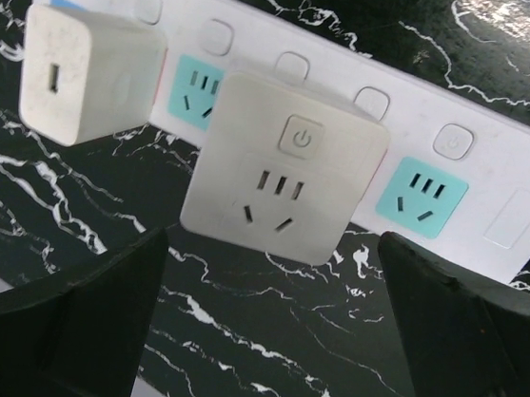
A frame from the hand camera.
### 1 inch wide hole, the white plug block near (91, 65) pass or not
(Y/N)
N

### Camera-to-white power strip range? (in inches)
about 6.7 inches

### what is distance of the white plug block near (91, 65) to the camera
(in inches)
about 6.0 inches

